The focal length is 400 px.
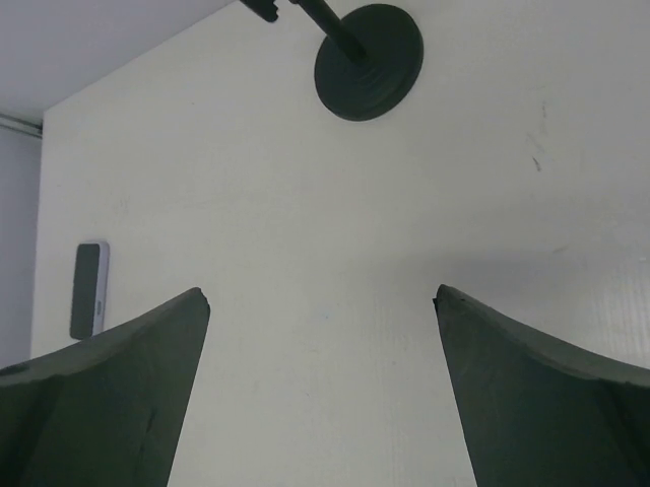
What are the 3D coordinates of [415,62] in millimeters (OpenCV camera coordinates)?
(80, -166, 351)

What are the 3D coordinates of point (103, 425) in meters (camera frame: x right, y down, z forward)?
(-0.045, 0.036, 0.080)

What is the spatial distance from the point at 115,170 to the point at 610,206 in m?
0.622

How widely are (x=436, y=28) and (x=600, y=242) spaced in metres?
0.229

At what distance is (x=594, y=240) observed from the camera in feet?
0.917

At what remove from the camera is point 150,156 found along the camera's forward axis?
0.558m

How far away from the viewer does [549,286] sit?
0.956ft

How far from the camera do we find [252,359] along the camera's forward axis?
430 millimetres

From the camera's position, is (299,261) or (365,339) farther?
(299,261)

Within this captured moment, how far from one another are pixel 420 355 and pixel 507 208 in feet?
0.459

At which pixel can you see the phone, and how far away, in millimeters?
[89,289], 587 millimeters

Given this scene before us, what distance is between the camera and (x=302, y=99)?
16.76 inches

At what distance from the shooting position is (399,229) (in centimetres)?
35.6

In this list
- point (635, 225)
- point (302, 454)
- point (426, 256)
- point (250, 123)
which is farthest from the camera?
point (250, 123)

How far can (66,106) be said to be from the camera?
2.305ft

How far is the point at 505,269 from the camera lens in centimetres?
30.8

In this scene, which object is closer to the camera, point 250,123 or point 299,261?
point 299,261

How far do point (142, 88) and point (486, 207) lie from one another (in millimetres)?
522
